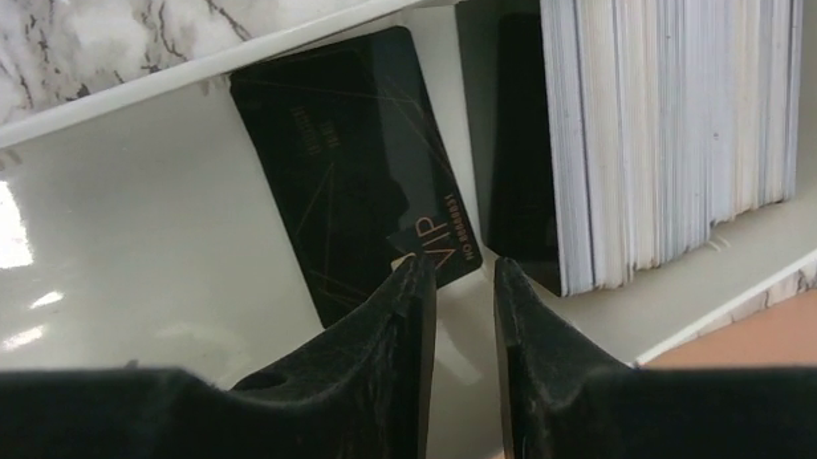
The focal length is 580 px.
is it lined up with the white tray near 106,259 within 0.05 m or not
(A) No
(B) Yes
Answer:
(A)
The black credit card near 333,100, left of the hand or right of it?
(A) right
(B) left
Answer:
(B)
